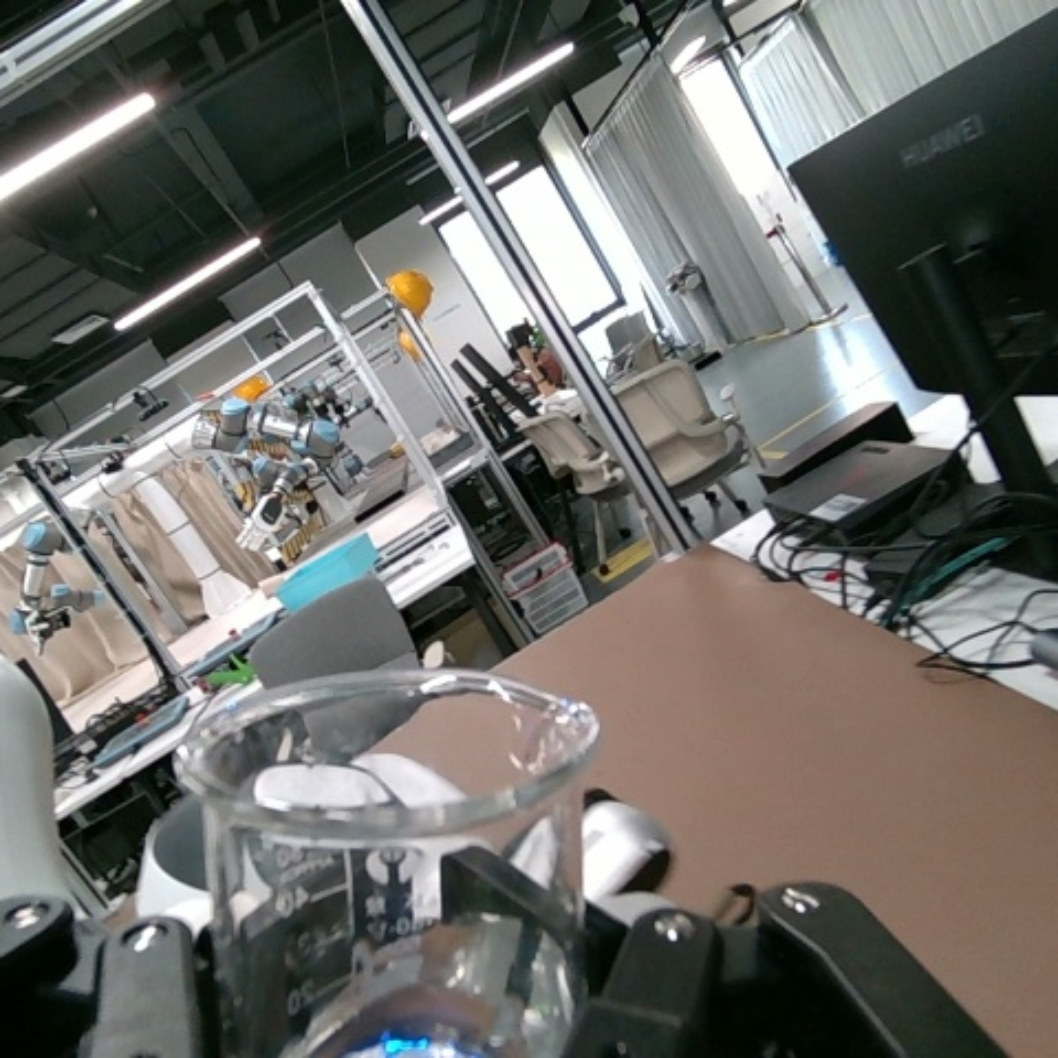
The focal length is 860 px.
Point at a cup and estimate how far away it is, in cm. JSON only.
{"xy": [393, 814], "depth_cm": 9.2}
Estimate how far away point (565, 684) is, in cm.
119.7
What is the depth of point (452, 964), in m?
0.093
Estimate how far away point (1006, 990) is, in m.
0.473
